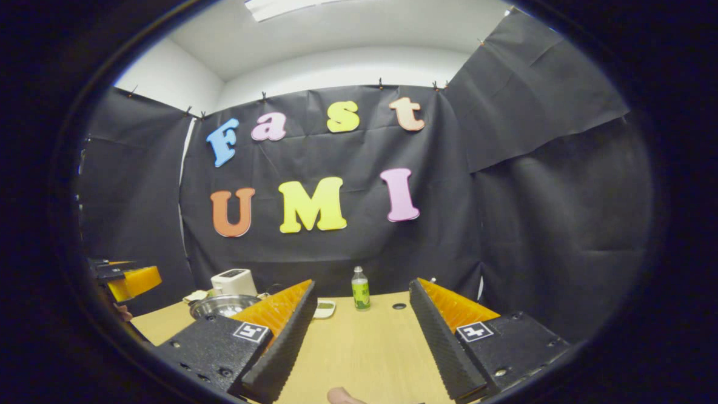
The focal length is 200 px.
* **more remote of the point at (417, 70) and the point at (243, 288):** The point at (417, 70)
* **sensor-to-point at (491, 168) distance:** 79.0cm
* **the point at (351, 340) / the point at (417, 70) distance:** 201.3cm
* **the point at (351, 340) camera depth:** 45.0cm
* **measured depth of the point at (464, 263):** 91.4cm
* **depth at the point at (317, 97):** 113.9cm
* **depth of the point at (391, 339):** 43.1cm
